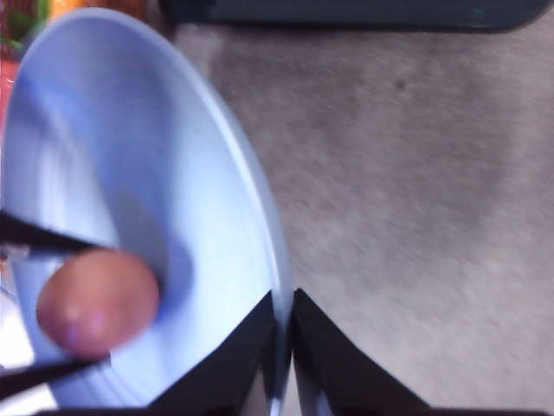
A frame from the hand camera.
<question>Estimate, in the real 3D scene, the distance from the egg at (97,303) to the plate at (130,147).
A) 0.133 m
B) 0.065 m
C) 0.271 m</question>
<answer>B)</answer>
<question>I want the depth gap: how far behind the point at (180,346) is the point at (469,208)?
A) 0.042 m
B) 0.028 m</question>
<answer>B)</answer>
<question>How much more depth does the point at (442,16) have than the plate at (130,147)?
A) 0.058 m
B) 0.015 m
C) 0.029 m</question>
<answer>C)</answer>
